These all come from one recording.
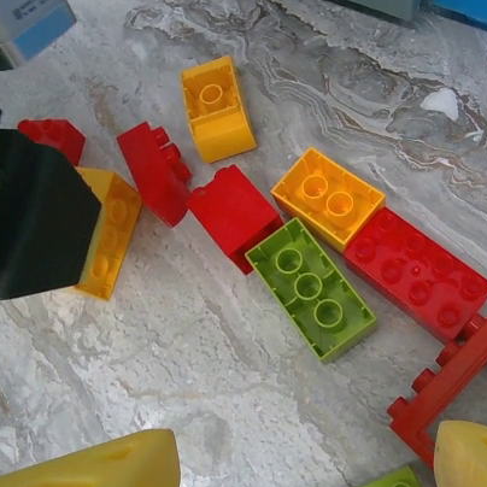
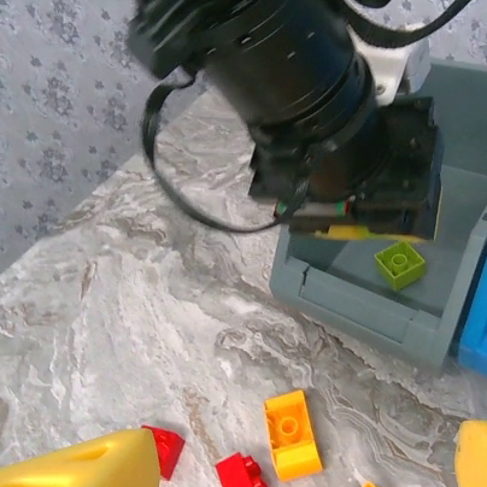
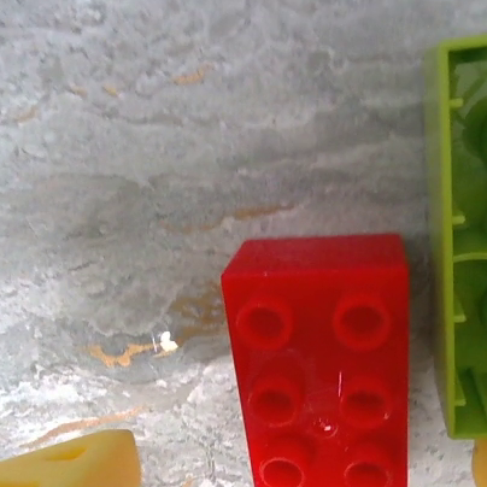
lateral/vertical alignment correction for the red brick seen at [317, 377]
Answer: 2 mm to the right / 18 mm up.
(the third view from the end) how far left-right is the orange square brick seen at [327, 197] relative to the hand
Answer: 13 mm to the right.
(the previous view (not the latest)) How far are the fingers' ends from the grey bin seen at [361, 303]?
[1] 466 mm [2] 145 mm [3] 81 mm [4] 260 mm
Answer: 4
